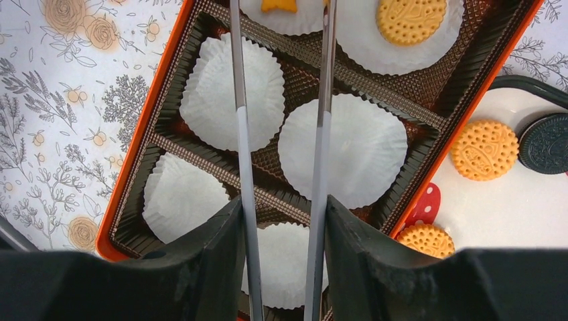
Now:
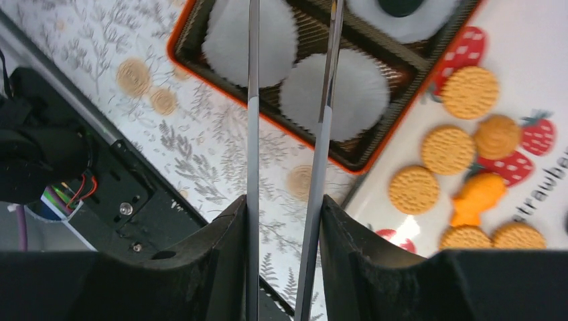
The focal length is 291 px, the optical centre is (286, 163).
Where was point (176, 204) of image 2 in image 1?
out of view
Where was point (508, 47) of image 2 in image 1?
[464, 199]
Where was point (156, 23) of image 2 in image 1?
[100, 183]
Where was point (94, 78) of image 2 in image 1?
[47, 235]
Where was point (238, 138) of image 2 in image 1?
hidden
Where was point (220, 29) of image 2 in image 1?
[161, 192]
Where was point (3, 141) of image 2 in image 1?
moved
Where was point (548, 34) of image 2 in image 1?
[507, 186]
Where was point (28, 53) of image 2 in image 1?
out of view
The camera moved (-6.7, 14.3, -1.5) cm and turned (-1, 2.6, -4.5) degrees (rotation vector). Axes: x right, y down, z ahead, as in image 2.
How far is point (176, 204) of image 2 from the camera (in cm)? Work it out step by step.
In image 1: out of view, so can't triangulate
Depth ≈ 32.8 cm
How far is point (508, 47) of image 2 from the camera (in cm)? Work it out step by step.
In image 1: (464, 199)
Lens distortion: small
With the camera's turn undone = (464, 199) rotated by (1, -2.6, 4.5) degrees = (443, 206)
Shift in y = 206 - 47 = 159 px
Pixels from centre = 206 - 163 = 43 px
Depth = (focal length * move down - pixels from centre * move ahead) / shift = (291 * 14.3 - 43 * (-1.5)) / 159 = (4161.3 - (-64.5)) / 159 = 4225.8 / 159 = 26.6 cm
